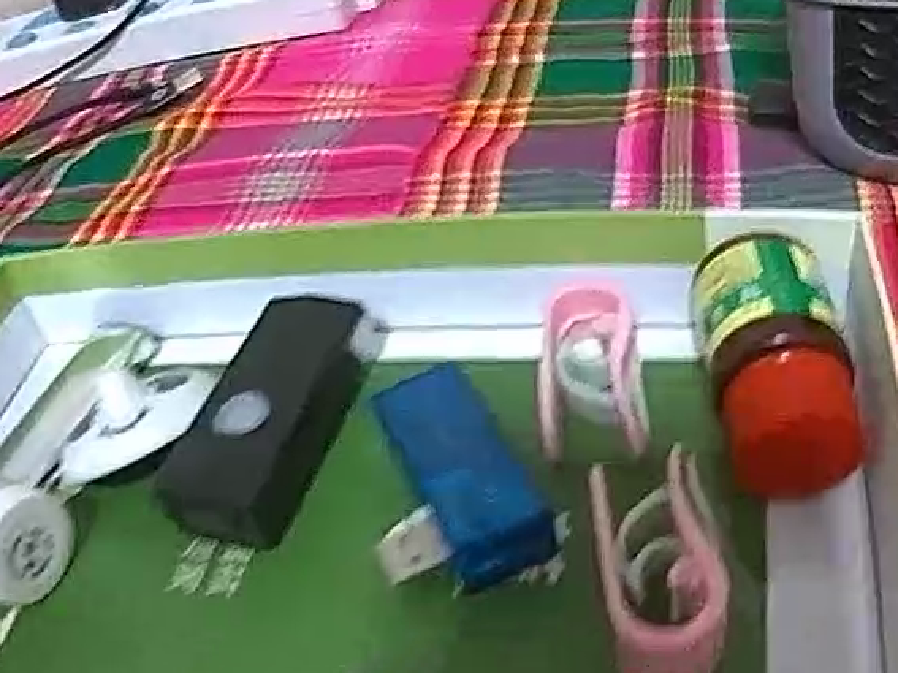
Assuming grippers parked at each side edge of the image and the closer one picks things up, will the right gripper pick up the white reel?
a) no
b) yes
=> a) no
With columns numbered from the left edge, is the column shift that would bring the white reel to the centre positive or negative?
a) positive
b) negative
=> a) positive
Would a gripper starting at the left edge of the image have less or more risk of hitting the black remote than one at the right edge?
a) less
b) more
=> b) more
To stop the black remote from being pushed sideways into the red-capped jar, which side of the black remote should a stopper go on, right or left, as the camera sees it?
a) left
b) right
=> b) right
Sliding the red-capped jar straight sideways out of the frame, which way is the shorter trip, left or right?
a) left
b) right
=> b) right
